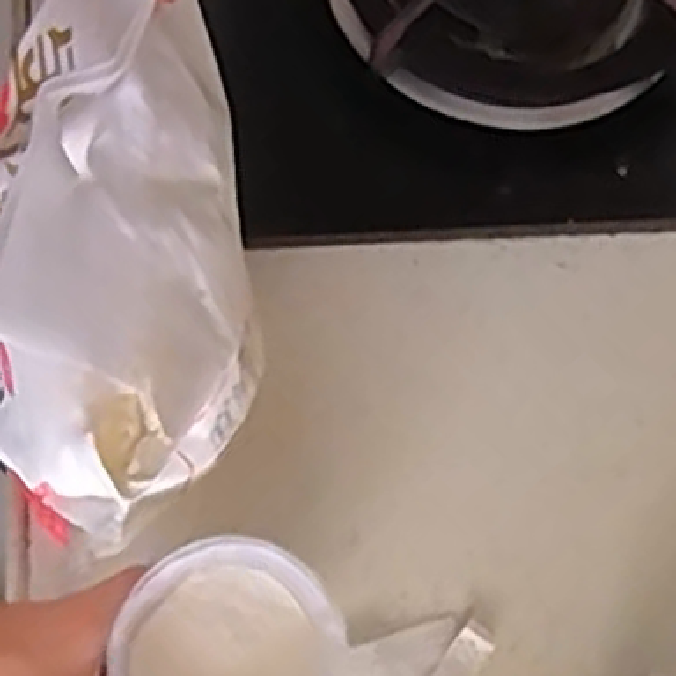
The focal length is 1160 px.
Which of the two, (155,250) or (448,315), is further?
(448,315)

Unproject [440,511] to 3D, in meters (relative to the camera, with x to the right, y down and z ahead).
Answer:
(0.052, 0.090, 0.627)

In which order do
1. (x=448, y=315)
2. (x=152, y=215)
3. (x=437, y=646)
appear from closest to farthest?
(x=152, y=215) → (x=437, y=646) → (x=448, y=315)

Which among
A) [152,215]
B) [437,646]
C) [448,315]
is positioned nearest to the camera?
[152,215]

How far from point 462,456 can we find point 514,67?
0.735 feet

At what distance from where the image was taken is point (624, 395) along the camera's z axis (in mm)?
666

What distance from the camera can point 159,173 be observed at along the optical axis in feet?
1.277

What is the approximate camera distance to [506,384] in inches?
25.98

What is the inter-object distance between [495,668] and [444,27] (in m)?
0.354

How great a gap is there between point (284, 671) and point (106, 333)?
221mm

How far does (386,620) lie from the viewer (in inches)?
23.51

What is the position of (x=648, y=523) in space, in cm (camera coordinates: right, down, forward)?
(16.1, 9.7, 64.7)

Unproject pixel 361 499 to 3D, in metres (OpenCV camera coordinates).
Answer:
(0.011, 0.083, 0.618)

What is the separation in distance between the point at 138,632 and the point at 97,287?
8.19 inches

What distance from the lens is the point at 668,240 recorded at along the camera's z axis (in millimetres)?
682

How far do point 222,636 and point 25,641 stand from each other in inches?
3.62

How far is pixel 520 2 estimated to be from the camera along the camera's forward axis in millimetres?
678

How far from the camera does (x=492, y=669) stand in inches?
24.12

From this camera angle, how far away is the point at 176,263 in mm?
384

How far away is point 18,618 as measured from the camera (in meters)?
0.459

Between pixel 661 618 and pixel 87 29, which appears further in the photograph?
pixel 661 618

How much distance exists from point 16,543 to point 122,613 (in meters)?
0.133
